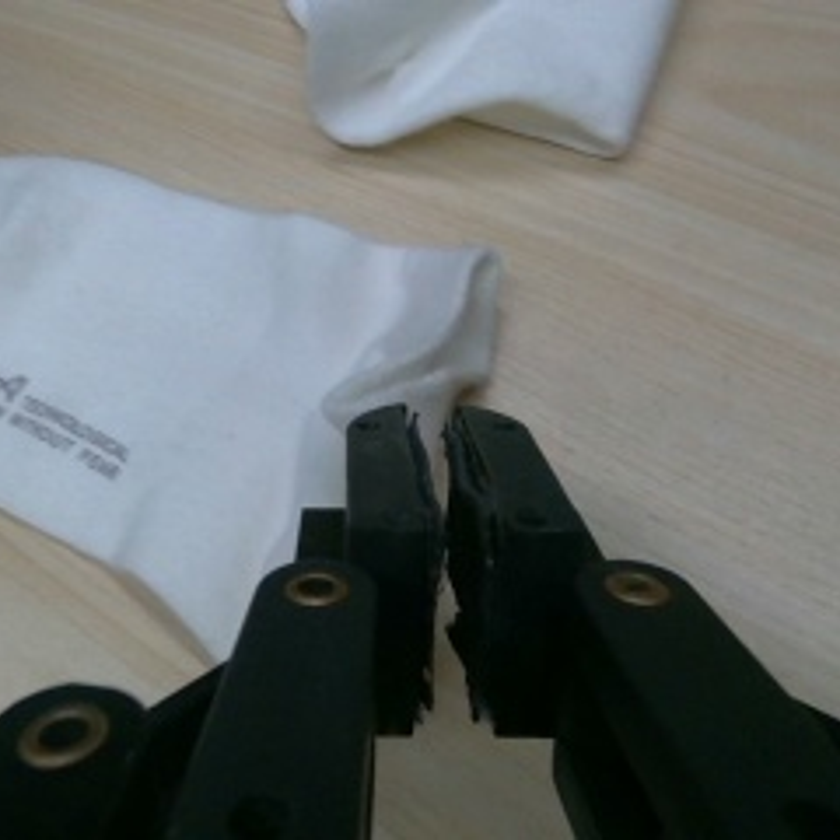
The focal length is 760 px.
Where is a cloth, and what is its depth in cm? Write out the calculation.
Position in the image: (537, 68)
Edges: (309, 78), (652, 78)
Size in pixels = 652 − 309 = 343 px
Actual size ≈ 7.3 cm
Depth = focal length × actual size / size in pixels = 760 × 7.3 / 343 = 16.2 cm
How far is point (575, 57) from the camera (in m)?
0.159
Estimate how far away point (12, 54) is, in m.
0.213
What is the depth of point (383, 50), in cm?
16.4
